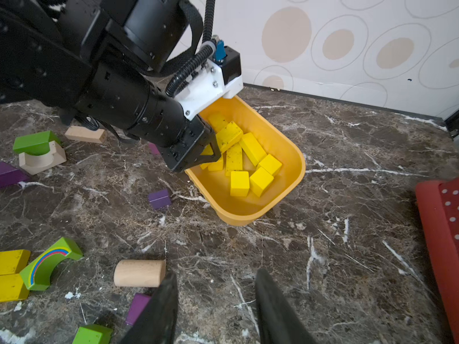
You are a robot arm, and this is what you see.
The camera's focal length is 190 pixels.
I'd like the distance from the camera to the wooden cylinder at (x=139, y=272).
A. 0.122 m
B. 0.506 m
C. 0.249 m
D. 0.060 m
C
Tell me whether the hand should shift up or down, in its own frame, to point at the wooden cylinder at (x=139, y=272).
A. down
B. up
A
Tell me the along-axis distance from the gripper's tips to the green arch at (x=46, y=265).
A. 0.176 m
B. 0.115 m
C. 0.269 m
B
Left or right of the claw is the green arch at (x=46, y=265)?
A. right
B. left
B
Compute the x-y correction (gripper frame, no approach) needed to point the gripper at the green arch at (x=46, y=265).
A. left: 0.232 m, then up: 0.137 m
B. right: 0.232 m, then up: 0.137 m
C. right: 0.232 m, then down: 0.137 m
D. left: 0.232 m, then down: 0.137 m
D
